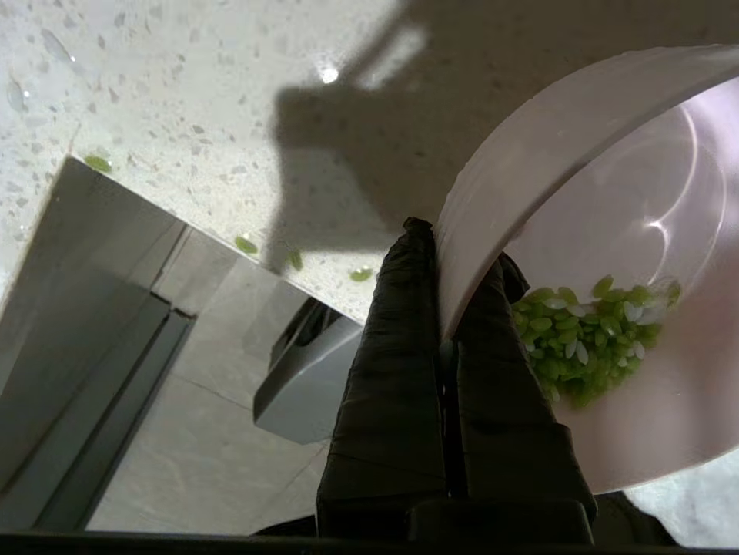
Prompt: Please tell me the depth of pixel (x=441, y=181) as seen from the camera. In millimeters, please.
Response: Approximately 169 millimeters

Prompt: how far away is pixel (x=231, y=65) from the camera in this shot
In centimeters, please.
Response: Approximately 15.3 centimeters

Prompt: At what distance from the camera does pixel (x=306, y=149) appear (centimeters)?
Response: Approximately 16.5 centimeters

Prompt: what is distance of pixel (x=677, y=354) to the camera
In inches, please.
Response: Approximately 6.4 inches

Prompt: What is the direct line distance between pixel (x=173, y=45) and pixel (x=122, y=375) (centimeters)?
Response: Approximately 103.9 centimeters

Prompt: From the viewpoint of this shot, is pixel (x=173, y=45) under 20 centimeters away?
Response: Yep

